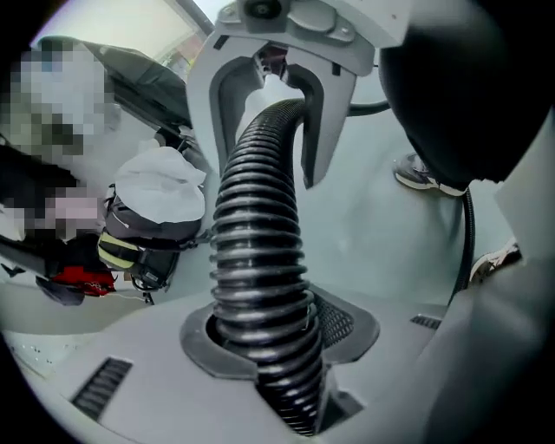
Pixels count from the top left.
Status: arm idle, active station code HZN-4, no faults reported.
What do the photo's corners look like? Dark, with heavy vignetting
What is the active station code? The active station code is HZN-4.
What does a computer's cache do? Stores frequently used data for quick access
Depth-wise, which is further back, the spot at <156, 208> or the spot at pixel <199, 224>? spot at pixel <199, 224>
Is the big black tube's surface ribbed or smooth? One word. Ribbed
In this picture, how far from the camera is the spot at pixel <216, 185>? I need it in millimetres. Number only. 592
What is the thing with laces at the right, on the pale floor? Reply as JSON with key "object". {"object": "shoe"}
